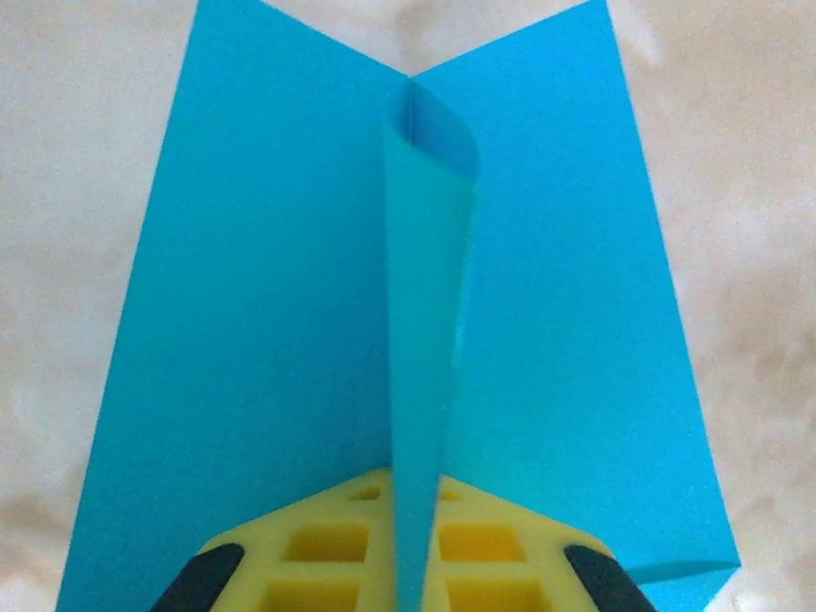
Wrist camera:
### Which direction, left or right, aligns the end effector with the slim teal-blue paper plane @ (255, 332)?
Left

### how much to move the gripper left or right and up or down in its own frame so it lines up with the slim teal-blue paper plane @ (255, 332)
Left: 27 mm, then up: 29 mm

